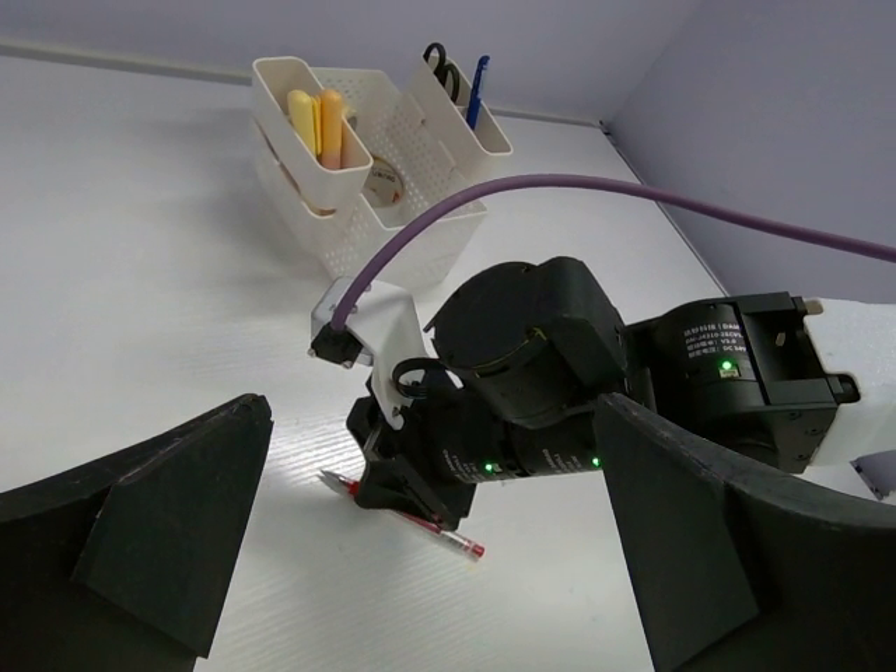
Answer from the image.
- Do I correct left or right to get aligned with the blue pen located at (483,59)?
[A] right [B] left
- [A] right
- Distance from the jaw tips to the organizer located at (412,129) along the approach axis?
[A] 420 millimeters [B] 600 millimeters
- [A] 420 millimeters
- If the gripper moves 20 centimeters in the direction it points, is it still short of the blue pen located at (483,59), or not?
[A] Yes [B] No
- [A] Yes
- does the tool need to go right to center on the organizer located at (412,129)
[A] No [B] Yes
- [A] No
